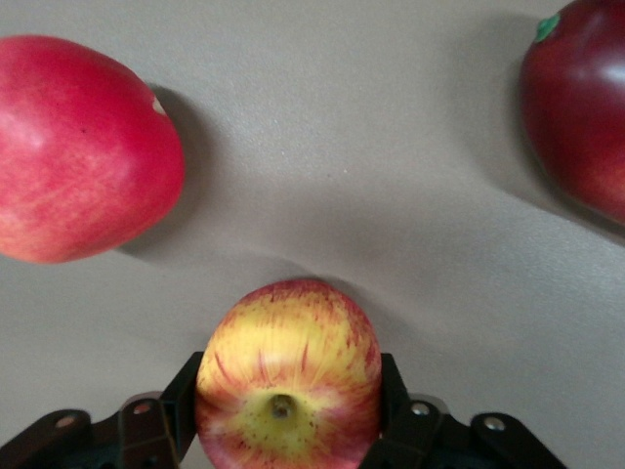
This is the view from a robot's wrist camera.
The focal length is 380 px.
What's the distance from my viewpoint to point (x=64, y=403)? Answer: 19.9 cm.
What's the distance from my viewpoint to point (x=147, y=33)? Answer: 16.8 cm.
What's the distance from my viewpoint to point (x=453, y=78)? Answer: 16.2 cm.
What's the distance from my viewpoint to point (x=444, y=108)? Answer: 16.4 cm.
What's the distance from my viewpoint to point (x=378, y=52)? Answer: 16.3 cm.
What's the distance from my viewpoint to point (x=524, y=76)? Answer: 13.8 cm.
